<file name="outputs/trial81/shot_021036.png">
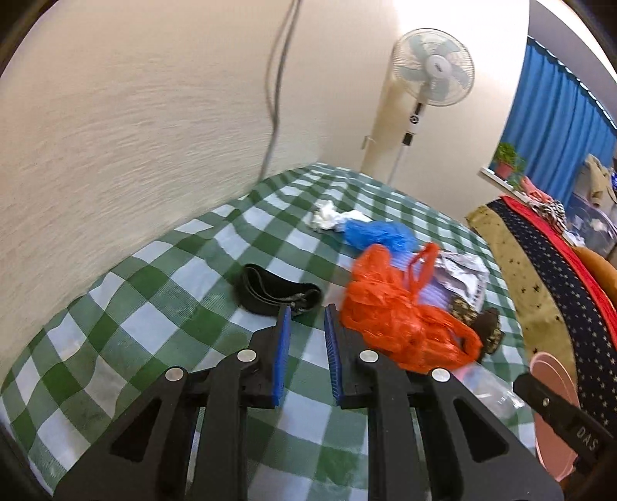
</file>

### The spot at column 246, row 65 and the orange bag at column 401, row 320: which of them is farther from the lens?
The spot at column 246, row 65

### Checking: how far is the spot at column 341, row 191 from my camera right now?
Approximately 421 mm

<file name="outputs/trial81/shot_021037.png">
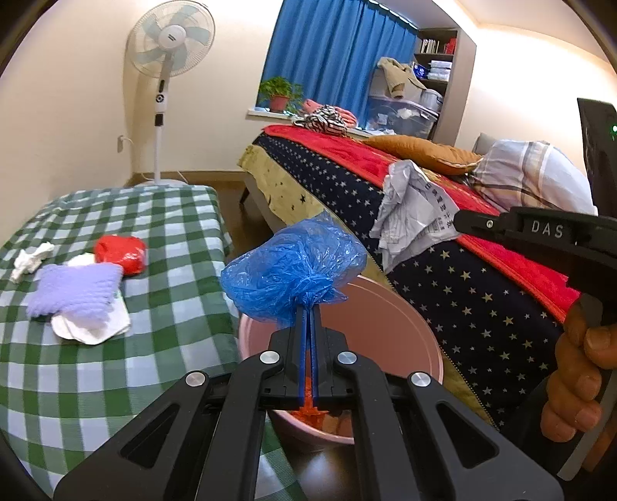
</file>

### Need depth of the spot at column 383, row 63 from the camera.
Approximately 1726 mm

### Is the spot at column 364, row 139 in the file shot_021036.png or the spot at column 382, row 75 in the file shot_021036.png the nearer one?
The spot at column 382, row 75 in the file shot_021036.png

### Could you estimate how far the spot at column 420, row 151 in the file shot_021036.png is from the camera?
Approximately 1263 mm

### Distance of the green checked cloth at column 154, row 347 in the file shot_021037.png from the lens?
Approximately 172 mm

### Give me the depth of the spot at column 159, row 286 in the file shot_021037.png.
Approximately 234 mm

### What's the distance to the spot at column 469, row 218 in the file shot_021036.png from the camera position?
Approximately 1014 mm

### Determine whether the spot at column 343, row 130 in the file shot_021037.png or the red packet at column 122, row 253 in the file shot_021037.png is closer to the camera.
The red packet at column 122, row 253 in the file shot_021037.png

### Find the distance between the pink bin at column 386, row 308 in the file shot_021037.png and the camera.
Approximately 341 mm

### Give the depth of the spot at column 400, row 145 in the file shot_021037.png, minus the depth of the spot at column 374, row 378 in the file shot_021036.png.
739 mm

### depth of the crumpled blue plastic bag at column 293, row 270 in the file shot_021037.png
Approximately 125 mm

